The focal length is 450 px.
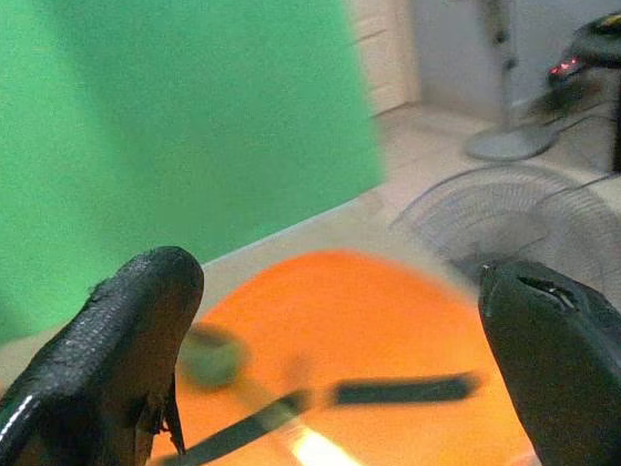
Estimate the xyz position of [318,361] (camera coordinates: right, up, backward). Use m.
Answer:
(0.005, -0.085, -0.299)

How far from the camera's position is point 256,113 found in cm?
43.7

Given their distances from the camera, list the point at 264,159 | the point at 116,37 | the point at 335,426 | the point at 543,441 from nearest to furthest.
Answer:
the point at 543,441 → the point at 335,426 → the point at 116,37 → the point at 264,159

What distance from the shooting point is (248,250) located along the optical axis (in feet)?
1.575

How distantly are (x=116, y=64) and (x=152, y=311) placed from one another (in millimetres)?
381

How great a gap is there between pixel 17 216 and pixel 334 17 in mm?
349

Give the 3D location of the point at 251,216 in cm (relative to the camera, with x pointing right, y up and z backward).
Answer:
(-6.3, 1.7, -47.7)

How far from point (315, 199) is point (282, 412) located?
26.4cm

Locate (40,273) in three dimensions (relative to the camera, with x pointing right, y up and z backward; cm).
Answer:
(-26.7, -4.0, -43.9)

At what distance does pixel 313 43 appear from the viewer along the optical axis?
0.427 m

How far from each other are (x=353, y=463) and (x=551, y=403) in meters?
0.186

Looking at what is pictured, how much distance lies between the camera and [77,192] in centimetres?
41.9

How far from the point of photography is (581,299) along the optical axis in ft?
0.244

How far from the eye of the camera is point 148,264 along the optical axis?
8.1cm

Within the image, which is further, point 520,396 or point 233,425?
point 233,425

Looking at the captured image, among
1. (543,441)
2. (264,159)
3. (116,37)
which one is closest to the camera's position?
(543,441)

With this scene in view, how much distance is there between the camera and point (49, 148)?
1.307 ft

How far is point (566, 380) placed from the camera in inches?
2.86

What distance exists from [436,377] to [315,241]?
0.715ft

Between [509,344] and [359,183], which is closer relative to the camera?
[509,344]

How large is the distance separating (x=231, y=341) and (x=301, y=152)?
217mm

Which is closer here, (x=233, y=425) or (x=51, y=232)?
(x=233, y=425)

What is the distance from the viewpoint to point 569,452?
0.237 ft
